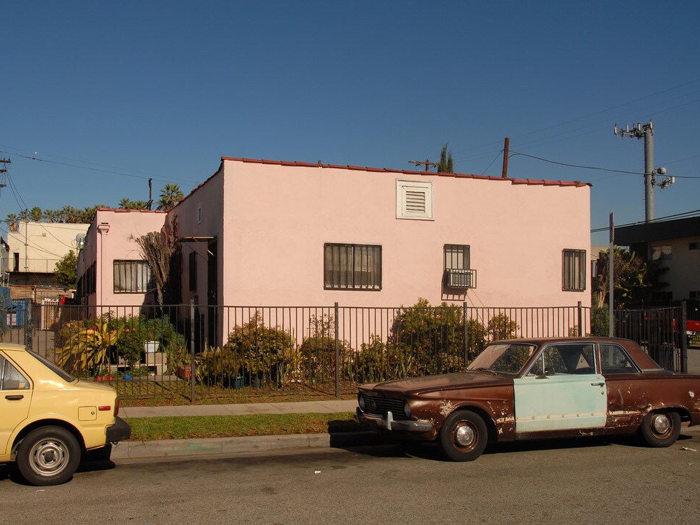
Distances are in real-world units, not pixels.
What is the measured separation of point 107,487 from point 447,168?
30.3 meters

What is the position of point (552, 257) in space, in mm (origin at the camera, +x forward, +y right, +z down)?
(17852, 5275, -124)

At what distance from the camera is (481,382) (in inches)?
345

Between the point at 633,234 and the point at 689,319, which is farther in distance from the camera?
the point at 633,234

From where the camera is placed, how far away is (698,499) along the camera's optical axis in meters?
6.69

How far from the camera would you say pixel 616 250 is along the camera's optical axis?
40963 mm

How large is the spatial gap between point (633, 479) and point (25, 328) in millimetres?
9375

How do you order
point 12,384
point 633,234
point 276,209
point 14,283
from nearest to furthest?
point 12,384 → point 276,209 → point 633,234 → point 14,283

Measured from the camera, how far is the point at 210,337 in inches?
624

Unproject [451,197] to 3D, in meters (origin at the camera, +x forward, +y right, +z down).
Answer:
(17.08, 2.54, -1.63)

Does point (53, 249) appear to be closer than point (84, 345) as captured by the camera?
No

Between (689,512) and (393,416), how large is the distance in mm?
3493

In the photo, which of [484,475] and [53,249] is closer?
[484,475]

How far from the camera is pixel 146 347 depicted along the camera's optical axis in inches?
525

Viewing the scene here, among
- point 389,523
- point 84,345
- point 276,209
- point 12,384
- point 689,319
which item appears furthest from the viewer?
point 689,319

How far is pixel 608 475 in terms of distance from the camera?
772 cm

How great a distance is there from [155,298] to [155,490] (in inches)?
614

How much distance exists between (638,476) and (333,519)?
3.74 meters

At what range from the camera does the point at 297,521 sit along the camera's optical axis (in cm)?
594

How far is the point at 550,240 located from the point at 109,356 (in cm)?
1128

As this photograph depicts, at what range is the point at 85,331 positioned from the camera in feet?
41.9

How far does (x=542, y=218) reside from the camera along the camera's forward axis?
17.9 m

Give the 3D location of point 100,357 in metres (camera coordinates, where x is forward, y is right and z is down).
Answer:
(12.89, -4.71, 1.79)
